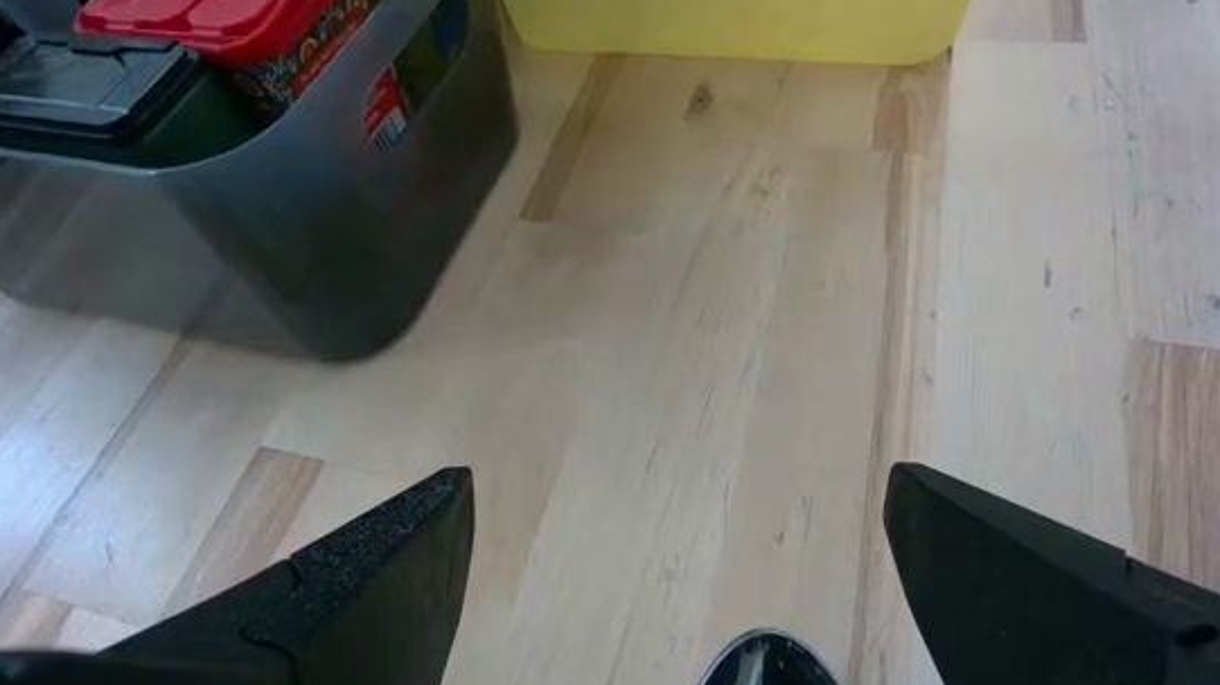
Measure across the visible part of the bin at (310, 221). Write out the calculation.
Actual size ~ 17.8 cm
Edge pixels: (2, 289), (513, 115)
Apparent size = sqrt((513 - 2)**2 + (289 - 115)**2) = 540 px
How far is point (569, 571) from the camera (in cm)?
17.2
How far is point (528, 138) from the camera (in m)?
0.27
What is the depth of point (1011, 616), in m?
0.08
